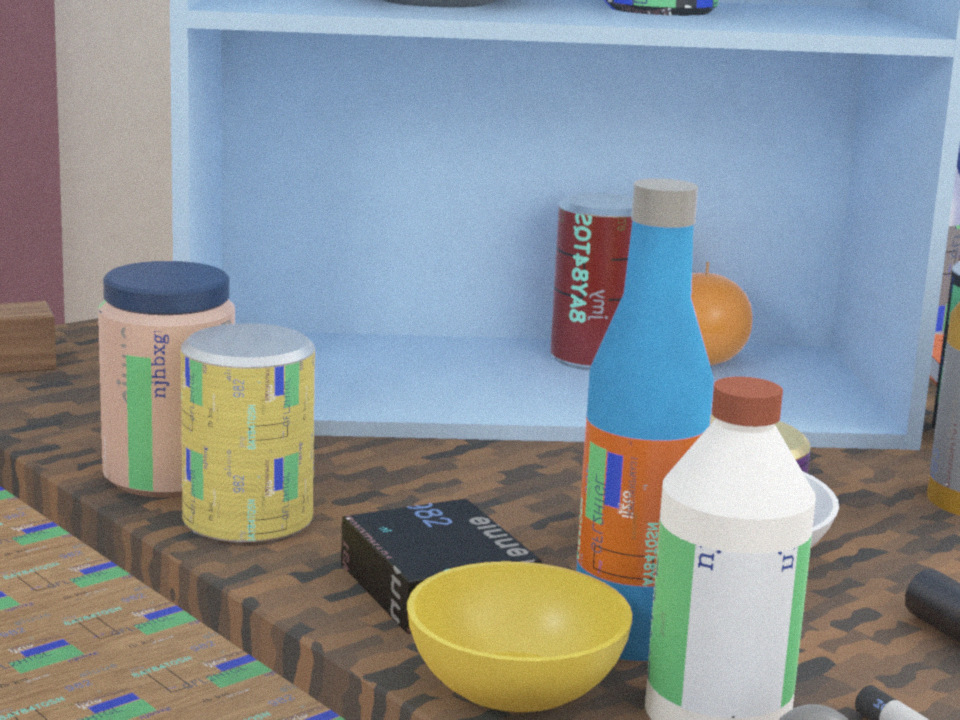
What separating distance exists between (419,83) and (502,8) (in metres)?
0.14

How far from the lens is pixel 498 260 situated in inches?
50.64

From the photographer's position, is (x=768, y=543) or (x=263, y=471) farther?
(x=263, y=471)

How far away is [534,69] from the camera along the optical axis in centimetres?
124.4

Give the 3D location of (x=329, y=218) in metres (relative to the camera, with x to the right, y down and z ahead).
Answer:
(-0.115, -0.108, 1.270)

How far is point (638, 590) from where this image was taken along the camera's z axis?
0.81 meters

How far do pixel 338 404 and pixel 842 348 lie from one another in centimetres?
40.8

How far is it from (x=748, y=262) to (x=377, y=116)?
308mm

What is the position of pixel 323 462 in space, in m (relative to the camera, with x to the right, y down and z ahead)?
(-0.099, 0.065, 1.058)

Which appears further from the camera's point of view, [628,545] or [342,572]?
[342,572]

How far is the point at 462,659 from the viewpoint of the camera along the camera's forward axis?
733 millimetres

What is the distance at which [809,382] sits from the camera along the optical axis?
4.027ft

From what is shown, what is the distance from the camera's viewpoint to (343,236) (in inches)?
50.19

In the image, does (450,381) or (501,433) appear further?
(450,381)

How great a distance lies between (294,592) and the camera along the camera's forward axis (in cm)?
87.5

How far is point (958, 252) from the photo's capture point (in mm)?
1349

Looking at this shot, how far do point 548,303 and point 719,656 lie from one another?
0.60 m
